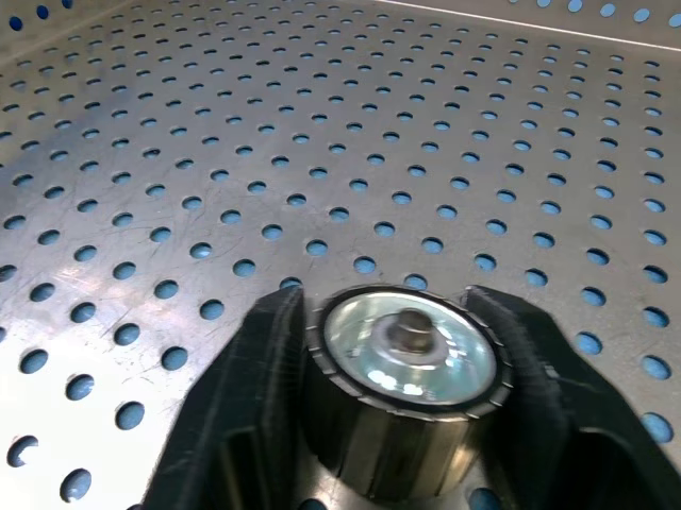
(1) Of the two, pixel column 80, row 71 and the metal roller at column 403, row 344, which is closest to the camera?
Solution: The metal roller at column 403, row 344.
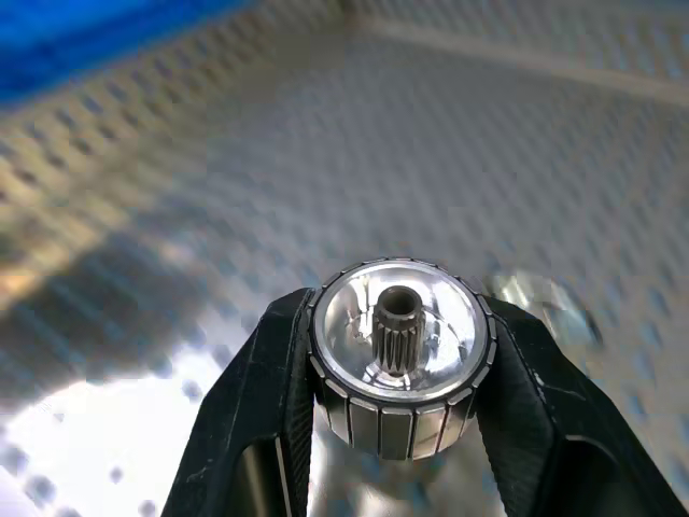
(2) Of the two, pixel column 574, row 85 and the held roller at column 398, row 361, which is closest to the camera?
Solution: The held roller at column 398, row 361.
